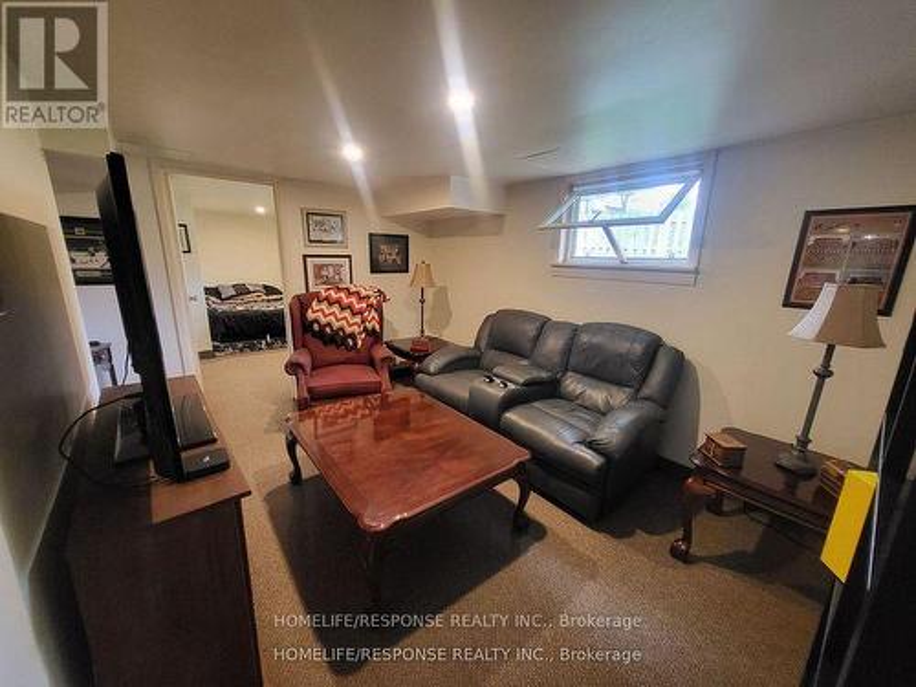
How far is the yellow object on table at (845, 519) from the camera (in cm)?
55.2
